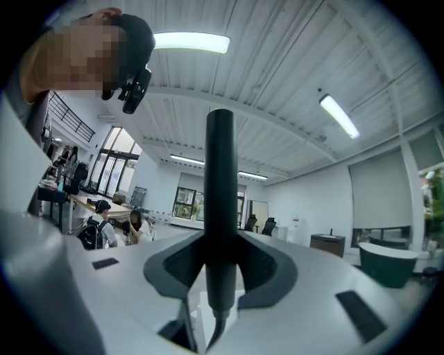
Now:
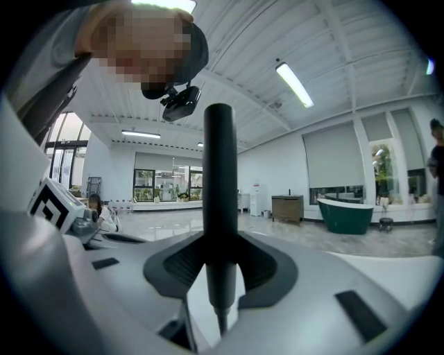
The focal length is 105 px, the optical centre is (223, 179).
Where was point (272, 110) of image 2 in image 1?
[317, 142]
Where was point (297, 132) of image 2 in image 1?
[342, 162]
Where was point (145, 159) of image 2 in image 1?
[189, 180]
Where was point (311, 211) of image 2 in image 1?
[351, 255]
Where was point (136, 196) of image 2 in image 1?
[175, 210]
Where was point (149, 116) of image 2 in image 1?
[195, 145]
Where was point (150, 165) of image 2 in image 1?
[193, 185]
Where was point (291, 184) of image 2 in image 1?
[334, 223]
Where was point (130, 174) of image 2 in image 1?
[174, 190]
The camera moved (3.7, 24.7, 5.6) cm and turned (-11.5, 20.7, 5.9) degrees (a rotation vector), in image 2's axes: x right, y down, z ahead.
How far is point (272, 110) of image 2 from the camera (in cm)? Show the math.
Match in image 1: (317, 142)
Lens distortion: too large to triangulate
Depth: about 217.8 cm
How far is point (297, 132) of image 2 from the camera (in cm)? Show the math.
Match in image 1: (342, 162)
Lens distortion: too large to triangulate
Depth: about 275.6 cm
